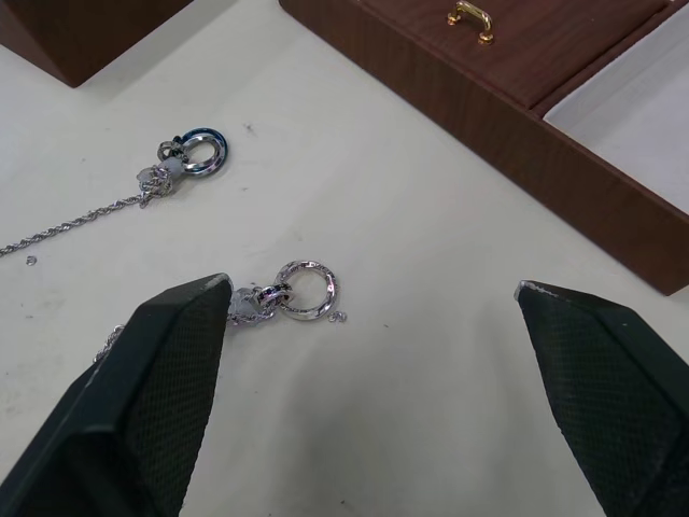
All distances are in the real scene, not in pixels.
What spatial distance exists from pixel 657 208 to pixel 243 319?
0.123 m

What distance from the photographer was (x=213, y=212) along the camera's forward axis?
0.515 feet

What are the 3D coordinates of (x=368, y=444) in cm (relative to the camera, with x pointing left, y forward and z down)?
(-0.7, 11.6, 5.2)

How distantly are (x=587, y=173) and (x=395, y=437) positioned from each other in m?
0.096

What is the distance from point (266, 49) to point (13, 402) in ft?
0.574

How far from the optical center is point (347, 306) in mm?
136

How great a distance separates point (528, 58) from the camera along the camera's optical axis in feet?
0.461

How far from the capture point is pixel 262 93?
0.187 metres

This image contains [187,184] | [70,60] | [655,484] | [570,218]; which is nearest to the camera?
[655,484]

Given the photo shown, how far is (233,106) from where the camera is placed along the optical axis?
18.4cm

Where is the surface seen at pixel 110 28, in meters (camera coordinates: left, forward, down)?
(0.109, 0.193, -0.106)

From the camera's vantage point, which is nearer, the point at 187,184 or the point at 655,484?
the point at 655,484

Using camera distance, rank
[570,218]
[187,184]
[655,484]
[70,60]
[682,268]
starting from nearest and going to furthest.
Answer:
[655,484]
[682,268]
[570,218]
[187,184]
[70,60]

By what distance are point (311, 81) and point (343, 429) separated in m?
0.146

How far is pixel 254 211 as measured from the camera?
15.6 cm

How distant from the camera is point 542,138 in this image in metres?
0.131

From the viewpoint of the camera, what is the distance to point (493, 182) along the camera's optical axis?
0.510 ft

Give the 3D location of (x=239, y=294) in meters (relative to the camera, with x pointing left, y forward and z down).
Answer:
(0.034, 0.135, 0.012)

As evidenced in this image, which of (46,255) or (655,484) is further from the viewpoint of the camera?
(46,255)

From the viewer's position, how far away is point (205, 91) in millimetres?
190

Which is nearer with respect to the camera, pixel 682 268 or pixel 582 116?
pixel 682 268

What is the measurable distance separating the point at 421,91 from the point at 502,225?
0.062 metres

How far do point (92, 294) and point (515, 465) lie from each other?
5.63 inches
